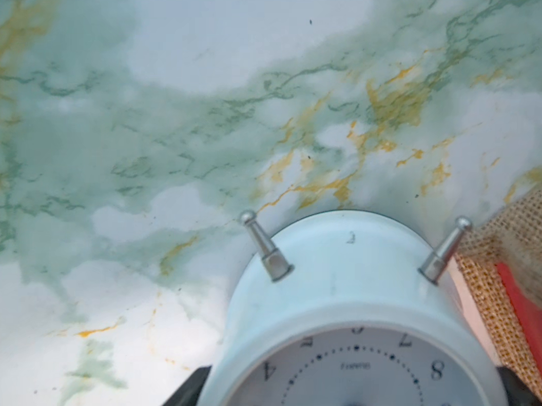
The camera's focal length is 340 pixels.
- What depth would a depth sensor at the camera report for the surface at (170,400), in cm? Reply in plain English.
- The camera is 9.0 cm from the surface at (170,400).
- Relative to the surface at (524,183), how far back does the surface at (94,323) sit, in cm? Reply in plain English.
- Around 2.9 cm, I think.
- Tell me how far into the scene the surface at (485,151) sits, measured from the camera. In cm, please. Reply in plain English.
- I'd say 11.1 cm.
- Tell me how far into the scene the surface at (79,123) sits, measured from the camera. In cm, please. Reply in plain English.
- I'd say 12.6 cm.
